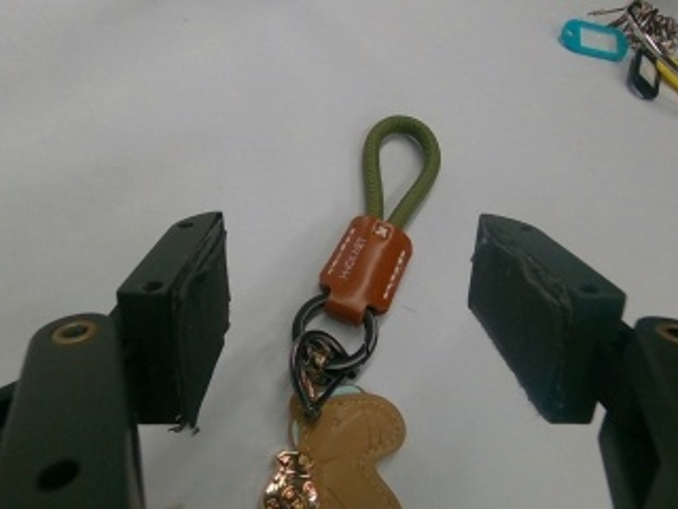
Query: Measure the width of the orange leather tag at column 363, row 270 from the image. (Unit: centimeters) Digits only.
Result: 2.5
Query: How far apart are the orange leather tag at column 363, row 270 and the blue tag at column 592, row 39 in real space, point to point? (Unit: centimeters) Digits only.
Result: 24.3
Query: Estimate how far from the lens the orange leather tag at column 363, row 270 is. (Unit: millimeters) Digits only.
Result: 156
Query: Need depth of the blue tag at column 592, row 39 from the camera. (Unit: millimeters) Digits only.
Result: 283
